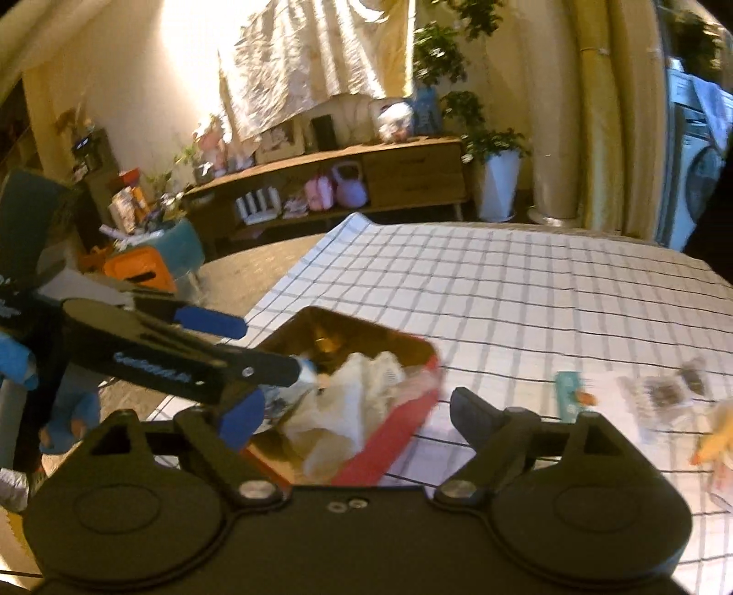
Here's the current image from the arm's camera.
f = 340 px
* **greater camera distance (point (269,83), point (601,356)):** Point (269,83)
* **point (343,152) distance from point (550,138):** 1.072 m
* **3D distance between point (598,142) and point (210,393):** 1.676 m
